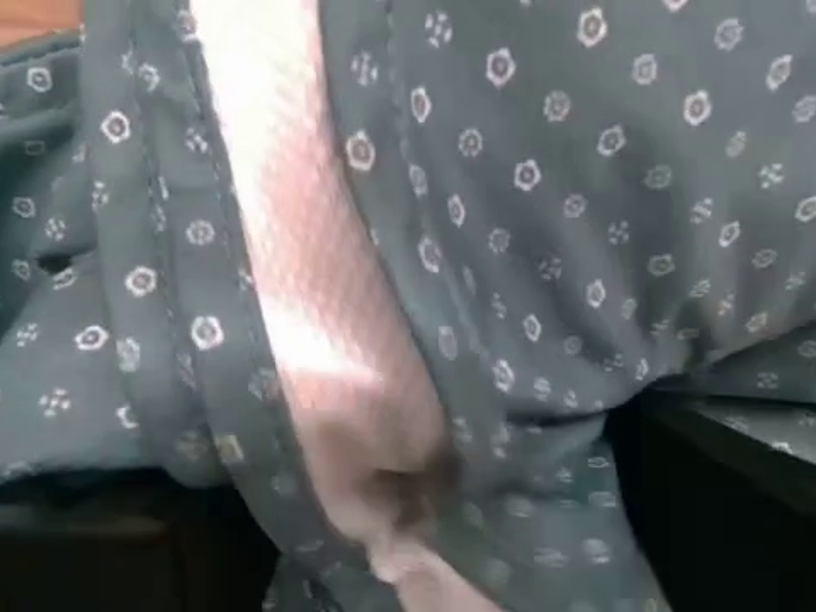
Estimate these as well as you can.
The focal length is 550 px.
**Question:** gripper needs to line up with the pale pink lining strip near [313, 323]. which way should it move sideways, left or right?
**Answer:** Left.

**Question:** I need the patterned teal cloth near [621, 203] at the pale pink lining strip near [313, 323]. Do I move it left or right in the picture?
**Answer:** Left.

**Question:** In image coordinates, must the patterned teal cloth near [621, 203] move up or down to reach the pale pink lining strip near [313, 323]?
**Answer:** Down.

